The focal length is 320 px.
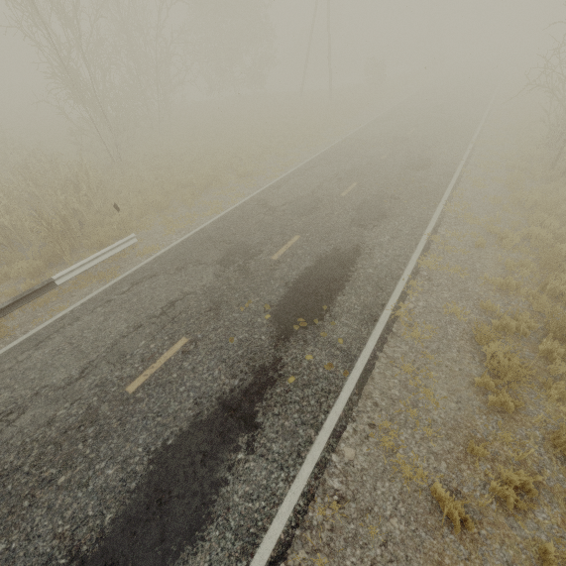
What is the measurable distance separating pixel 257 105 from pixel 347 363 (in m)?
29.2

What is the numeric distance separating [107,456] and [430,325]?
6.96 metres

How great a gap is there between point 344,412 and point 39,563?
476 cm

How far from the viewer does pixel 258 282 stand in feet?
28.5

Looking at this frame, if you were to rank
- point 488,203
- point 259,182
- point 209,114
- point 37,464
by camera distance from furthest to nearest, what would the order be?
1. point 209,114
2. point 259,182
3. point 488,203
4. point 37,464

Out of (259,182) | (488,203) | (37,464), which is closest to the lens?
(37,464)

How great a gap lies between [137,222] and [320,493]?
11.4m

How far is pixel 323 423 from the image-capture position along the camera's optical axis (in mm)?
5615

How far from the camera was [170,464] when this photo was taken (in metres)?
5.18

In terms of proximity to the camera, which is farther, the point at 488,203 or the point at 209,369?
the point at 488,203

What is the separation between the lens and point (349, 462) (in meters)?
5.22

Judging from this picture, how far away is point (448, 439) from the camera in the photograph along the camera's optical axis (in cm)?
542

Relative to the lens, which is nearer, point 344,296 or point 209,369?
point 209,369

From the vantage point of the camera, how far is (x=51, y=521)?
184 inches

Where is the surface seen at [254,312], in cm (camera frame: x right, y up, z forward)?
(-69, -72, 776)

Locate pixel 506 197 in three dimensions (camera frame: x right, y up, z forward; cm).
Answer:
(892, 341, 1241)

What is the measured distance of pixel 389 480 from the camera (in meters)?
5.01

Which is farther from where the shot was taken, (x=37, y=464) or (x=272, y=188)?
(x=272, y=188)

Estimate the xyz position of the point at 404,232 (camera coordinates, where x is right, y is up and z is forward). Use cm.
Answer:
(405, 168, 1041)

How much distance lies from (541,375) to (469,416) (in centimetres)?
198

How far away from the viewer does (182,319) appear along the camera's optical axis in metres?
7.73
